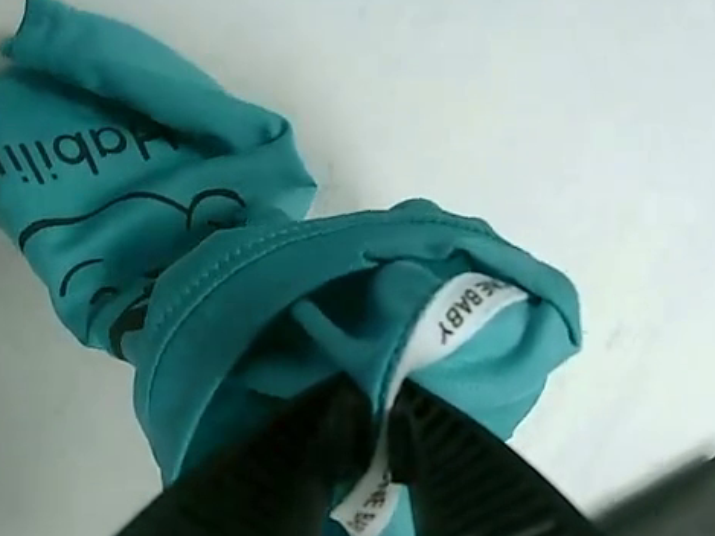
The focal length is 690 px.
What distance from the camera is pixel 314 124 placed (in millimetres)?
335

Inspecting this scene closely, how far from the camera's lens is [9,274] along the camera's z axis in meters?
0.30

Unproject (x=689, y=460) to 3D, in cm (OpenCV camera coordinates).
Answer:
(17.0, 9.9, 33.7)

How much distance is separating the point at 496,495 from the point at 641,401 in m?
0.27

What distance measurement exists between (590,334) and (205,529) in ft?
0.93

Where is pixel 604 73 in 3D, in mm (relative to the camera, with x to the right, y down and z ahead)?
(132, -104, 364)

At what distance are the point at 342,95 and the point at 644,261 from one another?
0.578 ft

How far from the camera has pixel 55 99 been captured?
11.73 inches

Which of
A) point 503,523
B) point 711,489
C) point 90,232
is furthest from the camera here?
point 711,489

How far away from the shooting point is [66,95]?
30.0 cm

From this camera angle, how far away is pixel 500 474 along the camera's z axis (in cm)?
10.3

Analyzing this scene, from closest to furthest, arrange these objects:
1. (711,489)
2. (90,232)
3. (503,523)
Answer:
(503,523)
(90,232)
(711,489)

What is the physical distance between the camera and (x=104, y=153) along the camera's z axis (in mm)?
292

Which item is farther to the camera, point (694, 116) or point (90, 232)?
point (694, 116)

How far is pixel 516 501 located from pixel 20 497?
25.9 cm

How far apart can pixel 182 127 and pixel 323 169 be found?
67mm

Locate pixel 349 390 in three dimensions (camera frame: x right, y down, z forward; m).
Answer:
(-0.001, 0.023, 0.129)

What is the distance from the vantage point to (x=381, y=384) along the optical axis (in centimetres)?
13.3

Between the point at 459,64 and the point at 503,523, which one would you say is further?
the point at 459,64

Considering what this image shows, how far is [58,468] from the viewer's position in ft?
0.96

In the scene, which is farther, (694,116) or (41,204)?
(694,116)

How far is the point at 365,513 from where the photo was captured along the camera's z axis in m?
0.14

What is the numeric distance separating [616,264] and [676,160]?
6.9cm
